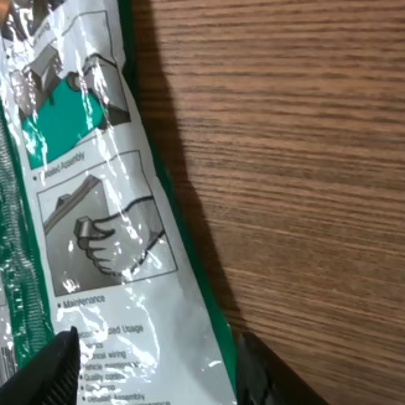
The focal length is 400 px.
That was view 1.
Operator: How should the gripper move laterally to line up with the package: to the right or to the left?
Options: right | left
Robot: left
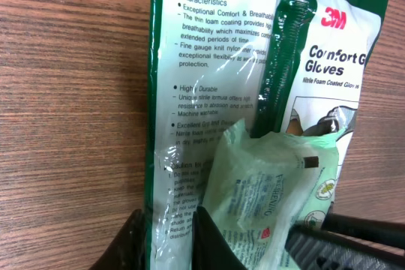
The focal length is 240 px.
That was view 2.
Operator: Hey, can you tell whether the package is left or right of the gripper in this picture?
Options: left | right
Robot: right
